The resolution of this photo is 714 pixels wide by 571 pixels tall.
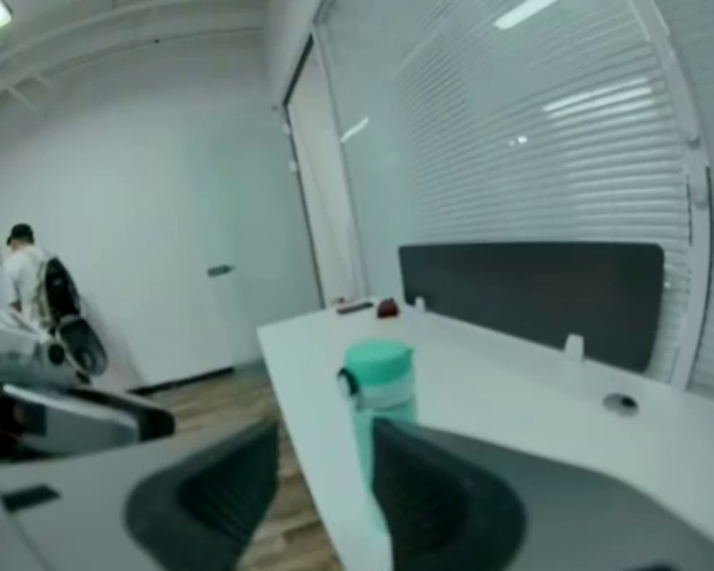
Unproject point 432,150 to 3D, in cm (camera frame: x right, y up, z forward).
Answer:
(25.0, 43.3, 79.4)

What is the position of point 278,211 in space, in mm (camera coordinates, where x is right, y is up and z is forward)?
(-665, 648, 2127)

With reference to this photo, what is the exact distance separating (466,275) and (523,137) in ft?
1.294

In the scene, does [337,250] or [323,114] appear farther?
[337,250]

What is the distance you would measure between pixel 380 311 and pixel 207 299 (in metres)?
1.796

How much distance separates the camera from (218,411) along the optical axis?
5.430 ft

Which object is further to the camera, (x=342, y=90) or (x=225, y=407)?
(x=225, y=407)

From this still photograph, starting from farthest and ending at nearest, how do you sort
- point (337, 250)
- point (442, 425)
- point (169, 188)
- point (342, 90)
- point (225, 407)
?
point (337, 250), point (169, 188), point (225, 407), point (342, 90), point (442, 425)

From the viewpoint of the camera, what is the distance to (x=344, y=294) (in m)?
2.694

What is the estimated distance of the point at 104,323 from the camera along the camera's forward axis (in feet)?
5.573

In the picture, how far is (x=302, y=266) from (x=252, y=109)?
4.949 ft

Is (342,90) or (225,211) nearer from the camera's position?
(342,90)

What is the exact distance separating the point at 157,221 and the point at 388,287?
6.836ft

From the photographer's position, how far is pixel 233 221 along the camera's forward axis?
198.4 centimetres

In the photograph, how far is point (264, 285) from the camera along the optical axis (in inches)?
83.72

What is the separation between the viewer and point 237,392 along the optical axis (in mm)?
1897

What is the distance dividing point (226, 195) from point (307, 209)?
2.336 ft

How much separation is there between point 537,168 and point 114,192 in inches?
112.99

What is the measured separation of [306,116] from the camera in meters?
1.940

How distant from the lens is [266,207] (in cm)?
208.2

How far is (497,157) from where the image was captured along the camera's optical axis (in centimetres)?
60.8

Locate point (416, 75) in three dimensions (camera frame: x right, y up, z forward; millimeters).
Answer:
(217, 693, 735)

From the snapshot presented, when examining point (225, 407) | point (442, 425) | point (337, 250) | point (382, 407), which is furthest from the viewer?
point (337, 250)
